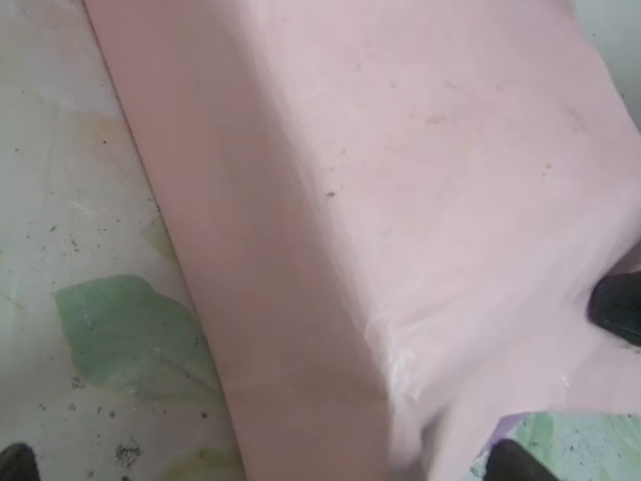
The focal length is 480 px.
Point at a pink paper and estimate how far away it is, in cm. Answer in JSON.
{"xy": [406, 176], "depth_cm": 10.2}
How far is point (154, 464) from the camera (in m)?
0.129
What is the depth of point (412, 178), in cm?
10.2
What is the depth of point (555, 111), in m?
0.138
